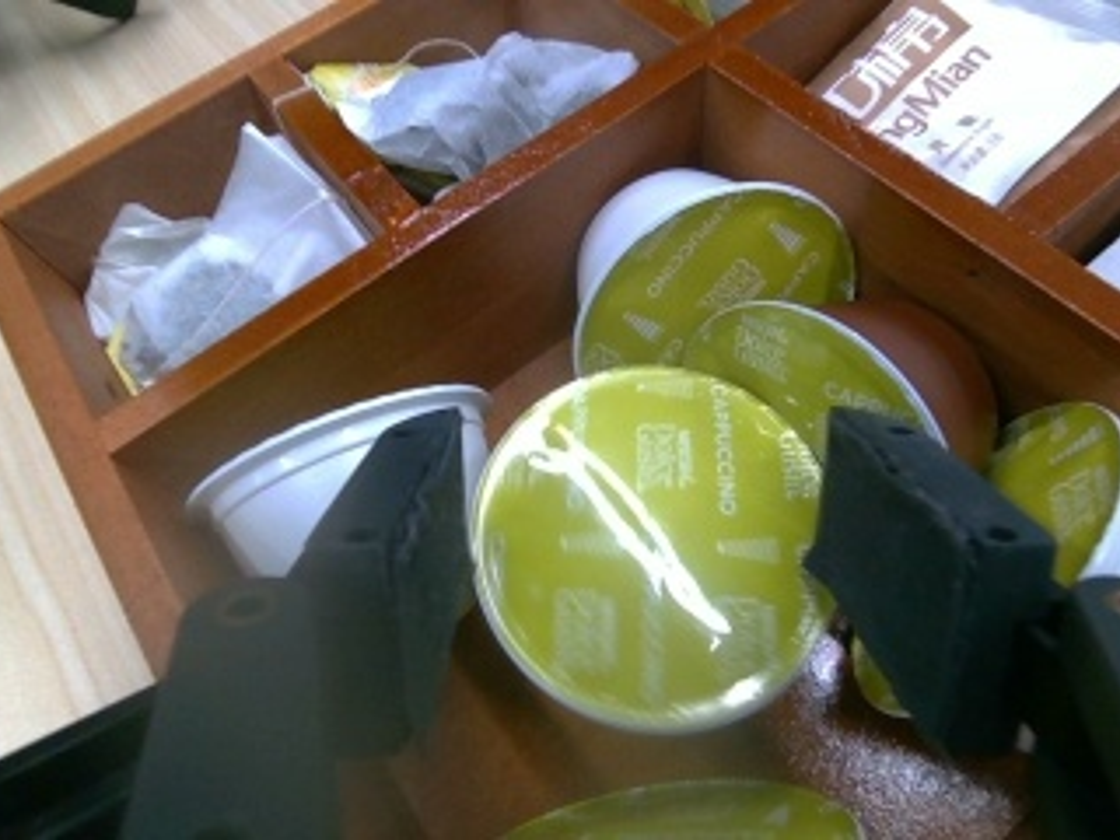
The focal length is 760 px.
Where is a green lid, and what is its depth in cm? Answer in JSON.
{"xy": [645, 505], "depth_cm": 9.3}
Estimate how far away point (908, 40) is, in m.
0.150
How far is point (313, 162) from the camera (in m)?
0.141
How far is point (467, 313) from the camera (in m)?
0.142
